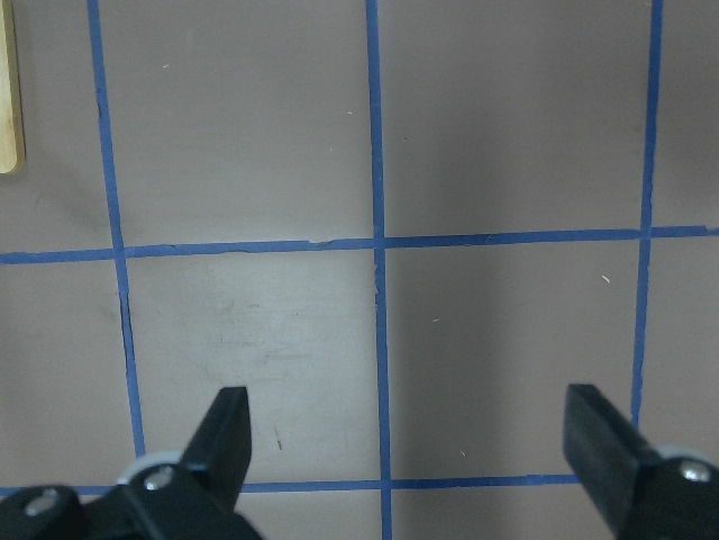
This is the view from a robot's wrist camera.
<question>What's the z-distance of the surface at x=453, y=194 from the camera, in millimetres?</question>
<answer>It's about 469 mm away.</answer>
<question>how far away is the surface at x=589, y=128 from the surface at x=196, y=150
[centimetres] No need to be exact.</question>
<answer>Just about 35 cm.</answer>
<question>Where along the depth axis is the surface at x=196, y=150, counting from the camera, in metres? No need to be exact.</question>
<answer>It's roughly 0.47 m from the lens.</answer>
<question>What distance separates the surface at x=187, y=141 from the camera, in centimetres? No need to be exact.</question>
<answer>The depth is 47 cm.</answer>
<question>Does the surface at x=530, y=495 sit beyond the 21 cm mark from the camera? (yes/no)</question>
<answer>yes</answer>
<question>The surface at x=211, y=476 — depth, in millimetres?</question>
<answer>111 mm from the camera.</answer>
